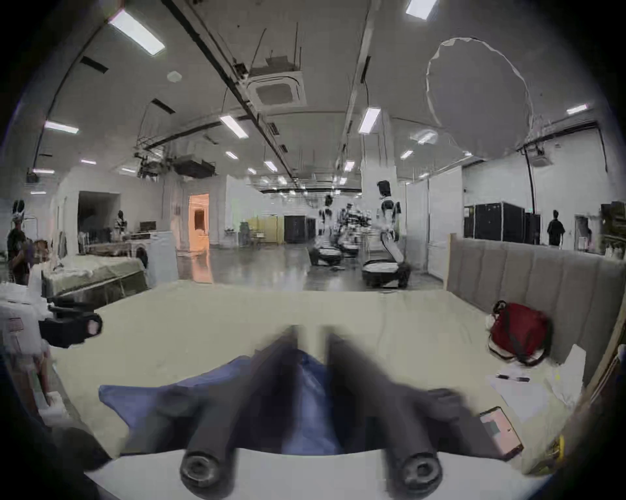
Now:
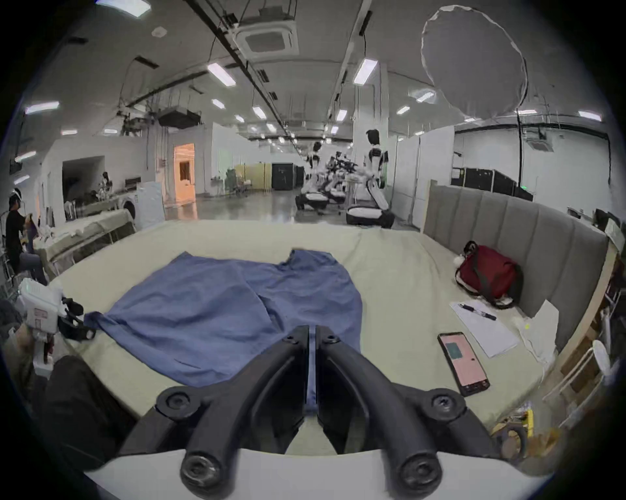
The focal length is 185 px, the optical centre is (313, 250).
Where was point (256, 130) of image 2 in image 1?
[268, 182]
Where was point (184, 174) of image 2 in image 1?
[199, 223]
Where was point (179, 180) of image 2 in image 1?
[194, 229]
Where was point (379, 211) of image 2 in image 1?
[395, 264]
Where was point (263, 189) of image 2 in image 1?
[276, 242]
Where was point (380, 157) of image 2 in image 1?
[392, 209]
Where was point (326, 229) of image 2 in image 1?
[348, 300]
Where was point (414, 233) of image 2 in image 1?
[436, 291]
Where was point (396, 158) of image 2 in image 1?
[406, 205]
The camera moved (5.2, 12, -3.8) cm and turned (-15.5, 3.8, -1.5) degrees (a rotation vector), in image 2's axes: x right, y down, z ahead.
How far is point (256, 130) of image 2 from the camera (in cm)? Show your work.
Match in image 1: (268, 182)
Lens distortion: too large to triangulate
Depth by eye ~ 690.1 cm
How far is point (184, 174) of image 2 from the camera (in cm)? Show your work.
Match in image 1: (199, 223)
Lens distortion: too large to triangulate
Depth by eye ~ 609.2 cm
